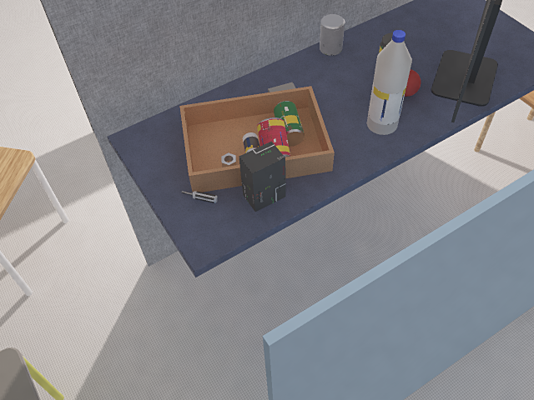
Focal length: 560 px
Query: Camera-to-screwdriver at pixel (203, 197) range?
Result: The screwdriver at pixel (203, 197) sits about 1.45 m away.
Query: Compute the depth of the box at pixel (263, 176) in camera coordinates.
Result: The camera is 1.35 m from the box at pixel (263, 176).
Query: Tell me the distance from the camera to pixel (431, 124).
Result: Close to 1.61 m.
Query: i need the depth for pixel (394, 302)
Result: It's roughly 1.12 m from the lens.
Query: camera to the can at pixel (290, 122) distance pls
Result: The can at pixel (290, 122) sits about 1.54 m away.
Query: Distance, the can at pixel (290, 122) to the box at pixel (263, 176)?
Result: The distance is about 0.26 m.
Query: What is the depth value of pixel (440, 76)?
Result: Roughly 1.71 m from the viewpoint.
